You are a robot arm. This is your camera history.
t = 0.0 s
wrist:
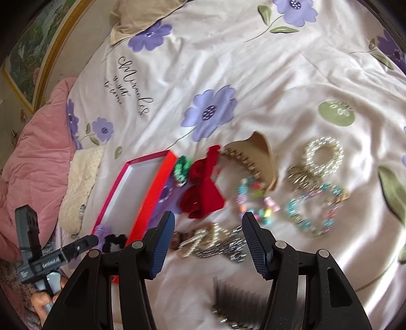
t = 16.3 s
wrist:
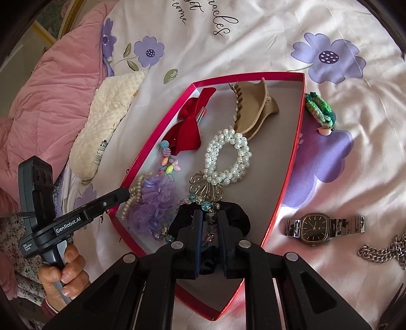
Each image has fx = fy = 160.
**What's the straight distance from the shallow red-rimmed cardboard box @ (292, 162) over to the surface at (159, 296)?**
12.2 cm

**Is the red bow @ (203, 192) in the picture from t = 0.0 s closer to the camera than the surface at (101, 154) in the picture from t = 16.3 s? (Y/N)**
Y

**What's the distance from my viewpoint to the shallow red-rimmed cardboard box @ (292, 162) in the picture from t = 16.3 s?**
11.1 cm

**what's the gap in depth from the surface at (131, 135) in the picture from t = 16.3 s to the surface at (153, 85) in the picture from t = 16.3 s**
6.8 cm

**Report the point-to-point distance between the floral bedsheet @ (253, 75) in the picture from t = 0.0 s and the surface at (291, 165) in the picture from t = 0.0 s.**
27.1 cm

